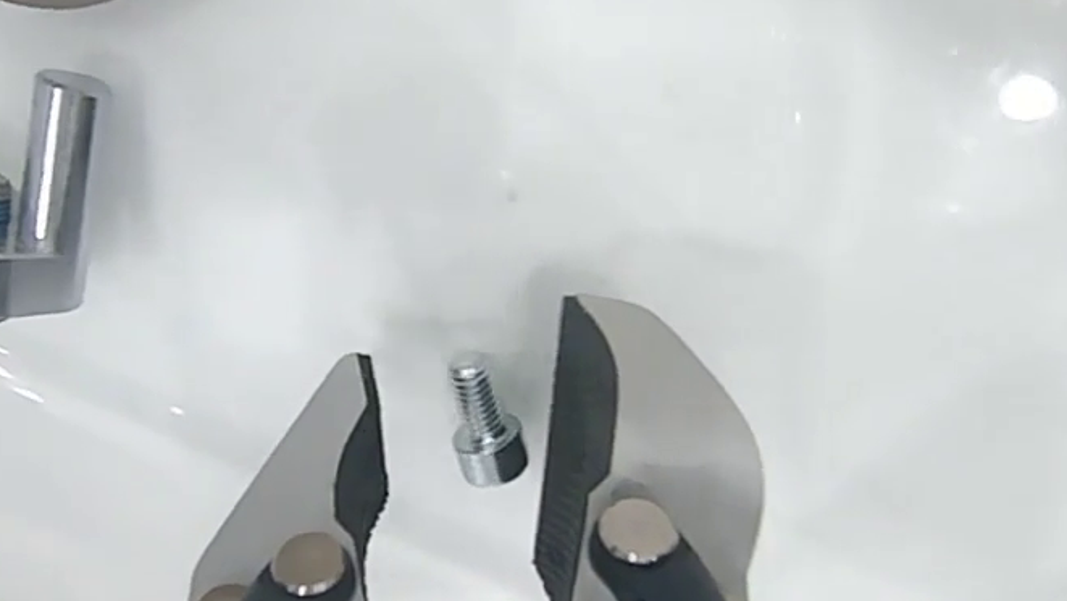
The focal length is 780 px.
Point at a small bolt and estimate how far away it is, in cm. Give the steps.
Pixel: (486, 441)
Edge pixels: (468, 353), (498, 484)
Apparent size = √((498 - 468)² + (484 - 353)²) = 134 px
Real size ≈ 2.5 cm
Depth = focal length × real size / apparent size = 780 × 2.5 / 134 = 14.6 cm
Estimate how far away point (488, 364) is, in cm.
13.4
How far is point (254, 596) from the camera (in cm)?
8.2
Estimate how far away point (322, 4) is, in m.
0.100
